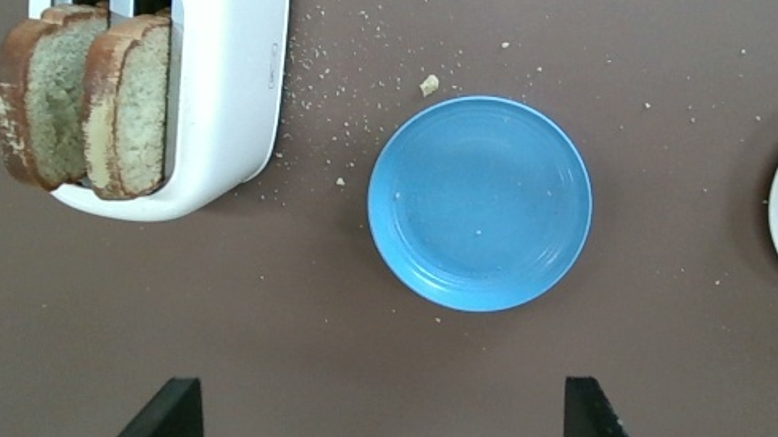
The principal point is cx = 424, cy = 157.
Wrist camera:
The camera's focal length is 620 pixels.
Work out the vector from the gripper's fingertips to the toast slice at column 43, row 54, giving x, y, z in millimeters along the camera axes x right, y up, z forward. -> -204, 120, 179
